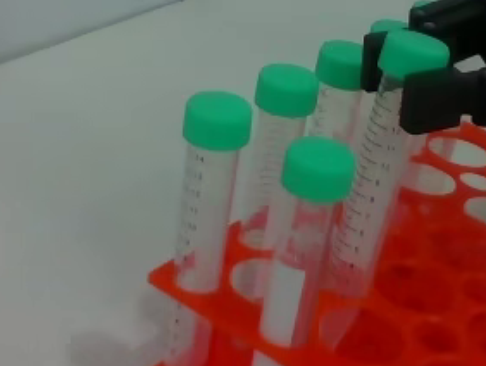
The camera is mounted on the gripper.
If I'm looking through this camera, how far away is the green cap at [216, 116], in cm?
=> 30.5
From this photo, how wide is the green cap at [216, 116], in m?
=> 0.019
